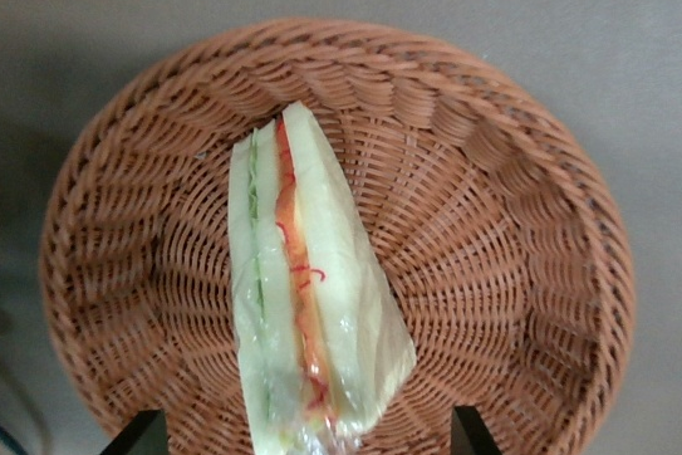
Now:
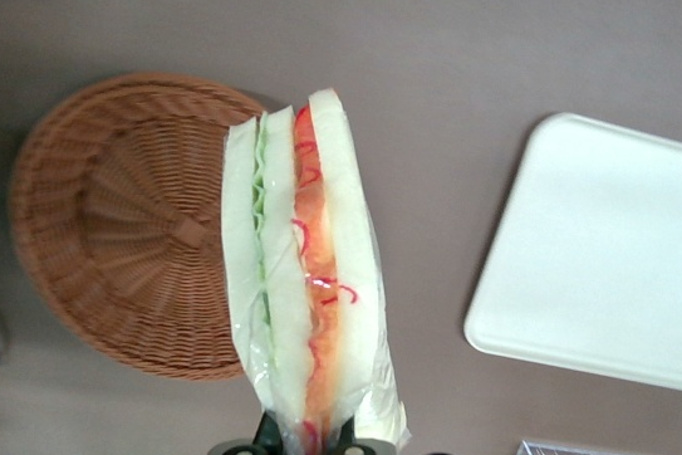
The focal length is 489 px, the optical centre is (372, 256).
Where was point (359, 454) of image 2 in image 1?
on the gripper
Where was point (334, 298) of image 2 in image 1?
moved
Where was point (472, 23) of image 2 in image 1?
out of view
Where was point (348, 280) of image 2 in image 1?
moved
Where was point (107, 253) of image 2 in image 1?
[193, 335]
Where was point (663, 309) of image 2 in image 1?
out of view
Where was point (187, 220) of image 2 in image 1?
hidden
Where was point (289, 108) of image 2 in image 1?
moved
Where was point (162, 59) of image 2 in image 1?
[302, 6]
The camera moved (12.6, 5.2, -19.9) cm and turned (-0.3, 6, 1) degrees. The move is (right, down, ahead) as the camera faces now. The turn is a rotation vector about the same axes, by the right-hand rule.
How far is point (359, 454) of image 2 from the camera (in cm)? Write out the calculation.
Same point in image 1: it moves with the camera, so can't triangulate
Depth by eye: about 11.6 cm
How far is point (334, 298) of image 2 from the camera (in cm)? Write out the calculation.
Same point in image 1: it moved, so can't triangulate
Depth by eye: about 14.4 cm
